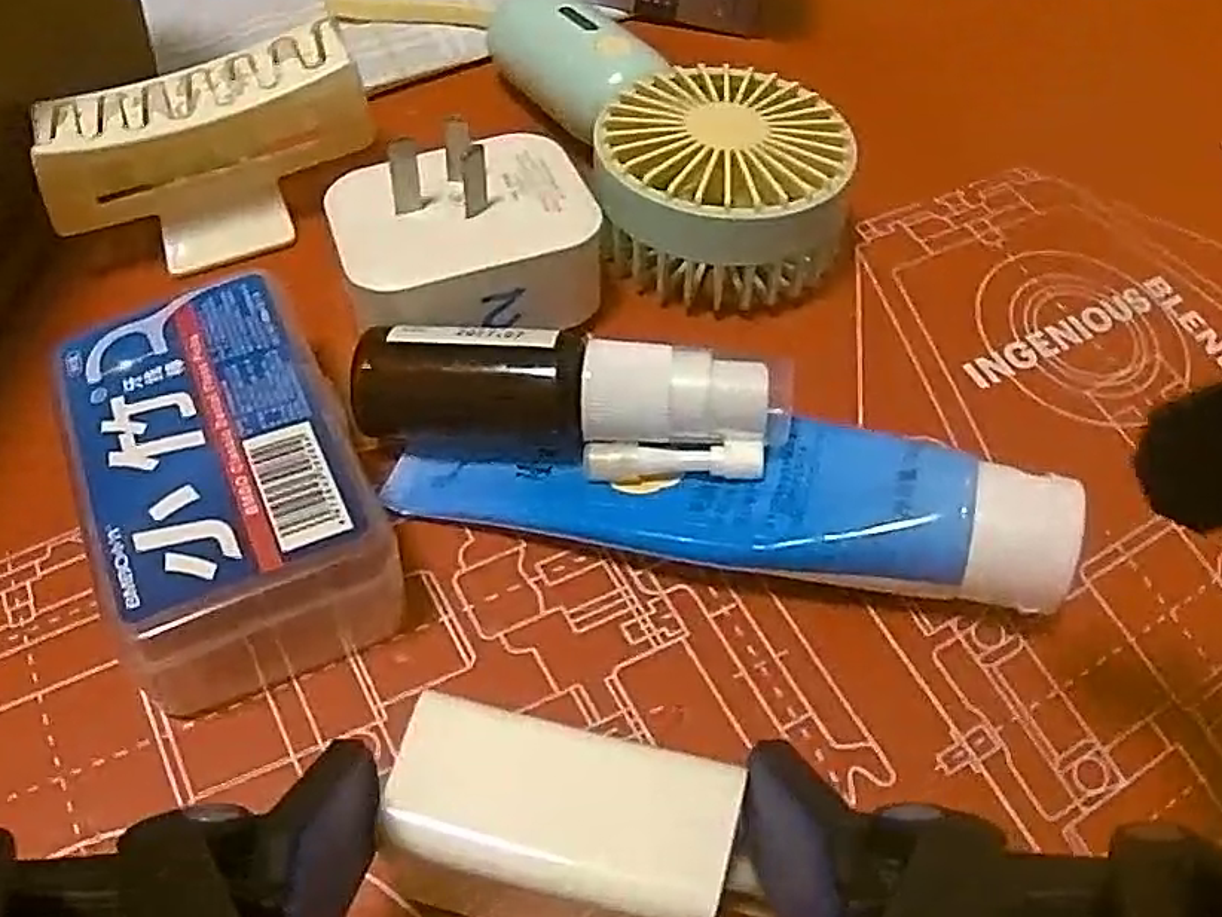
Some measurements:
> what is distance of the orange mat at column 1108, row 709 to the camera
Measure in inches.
7.9 inches, roughly.
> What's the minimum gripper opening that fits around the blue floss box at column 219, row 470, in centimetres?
Maybe 5.3 centimetres.
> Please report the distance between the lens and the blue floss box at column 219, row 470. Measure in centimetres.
The camera is 19.7 centimetres from the blue floss box at column 219, row 470.
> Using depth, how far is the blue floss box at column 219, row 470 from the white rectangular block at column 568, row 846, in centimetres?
Estimated: 9.8 centimetres.
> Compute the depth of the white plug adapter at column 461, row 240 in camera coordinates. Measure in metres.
Roughly 0.235 metres.
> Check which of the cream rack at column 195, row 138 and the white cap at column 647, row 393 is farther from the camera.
The cream rack is farther.
